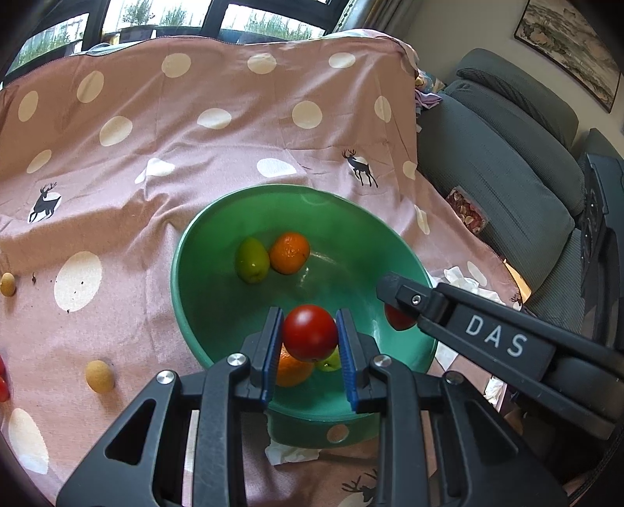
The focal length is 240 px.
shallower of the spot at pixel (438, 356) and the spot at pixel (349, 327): spot at pixel (349, 327)
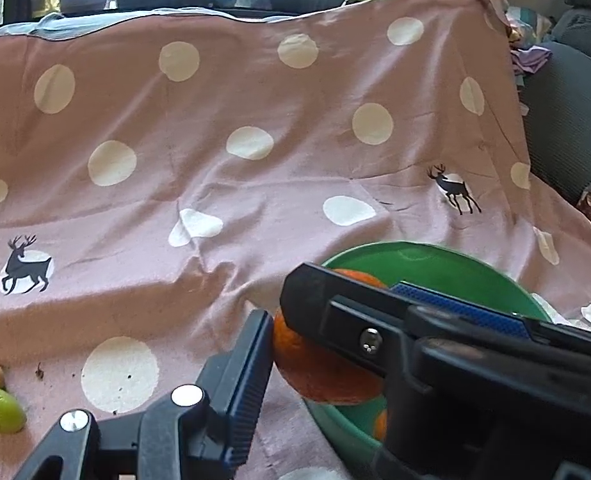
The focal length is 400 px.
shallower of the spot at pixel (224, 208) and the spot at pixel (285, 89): spot at pixel (224, 208)
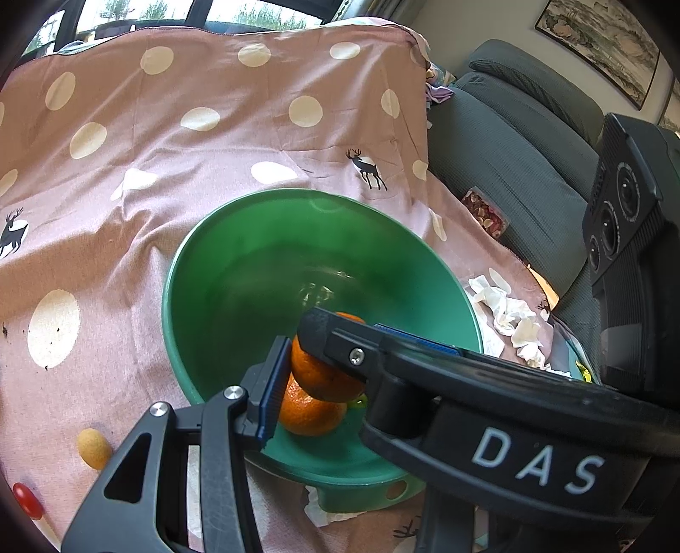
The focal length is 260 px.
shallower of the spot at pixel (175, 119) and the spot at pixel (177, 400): spot at pixel (177, 400)
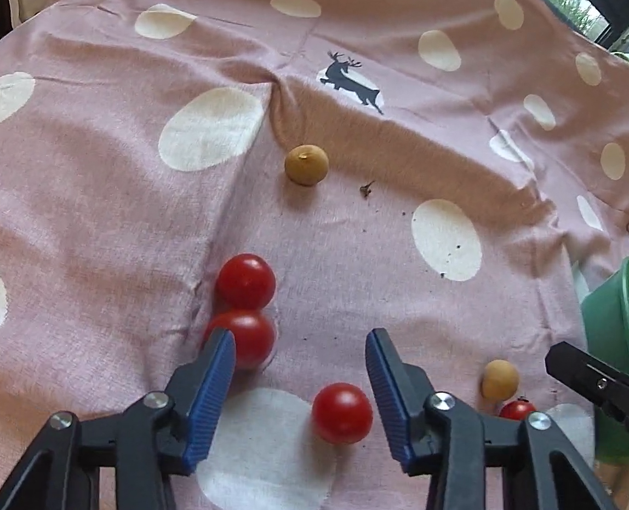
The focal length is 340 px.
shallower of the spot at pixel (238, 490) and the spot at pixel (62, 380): spot at pixel (62, 380)
